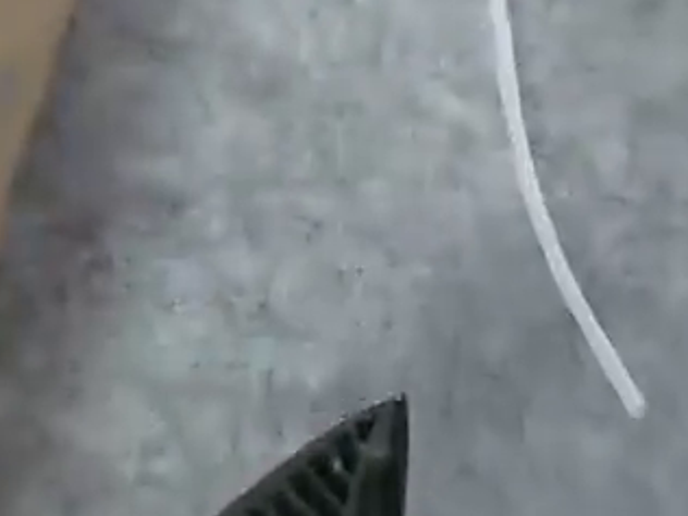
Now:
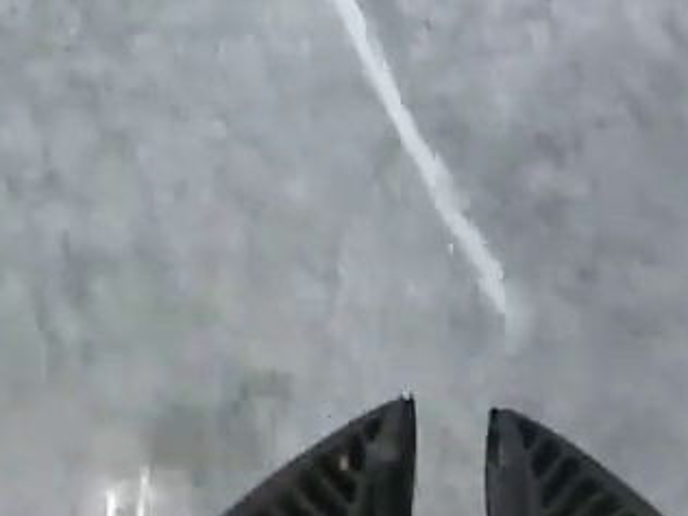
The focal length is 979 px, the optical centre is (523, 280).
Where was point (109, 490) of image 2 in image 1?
out of view
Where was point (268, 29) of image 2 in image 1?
[483, 186]
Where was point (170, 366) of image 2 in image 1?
hidden
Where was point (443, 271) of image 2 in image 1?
[617, 432]
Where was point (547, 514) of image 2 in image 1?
on the gripper
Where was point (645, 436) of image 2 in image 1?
out of view
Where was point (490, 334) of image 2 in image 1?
[656, 499]
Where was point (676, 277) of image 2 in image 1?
out of view
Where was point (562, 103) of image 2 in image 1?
out of view
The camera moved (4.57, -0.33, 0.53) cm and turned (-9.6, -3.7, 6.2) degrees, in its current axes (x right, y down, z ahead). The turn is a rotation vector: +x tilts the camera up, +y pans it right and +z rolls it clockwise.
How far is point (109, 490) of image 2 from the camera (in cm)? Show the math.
In image 1: out of view, so can't triangulate
Depth ≈ 16.9 cm
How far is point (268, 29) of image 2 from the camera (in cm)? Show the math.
In image 1: (483, 186)
Lens distortion: small
With the camera's turn undone = (483, 186) rotated by (9.6, 3.7, -6.2) degrees = (527, 18)
Disparity in x = 527 − 268 = 259 px
Pixels from centre = 527 − 523 = 4 px
Depth = (focal length × move right − pixels from centre × move ahead) ÷ disparity = (979 × 4.57 − 4 × 0.53) ÷ 259 = (4474.03 − 2.12) ÷ 259 = 4471.91 ÷ 259 = 17.3 cm
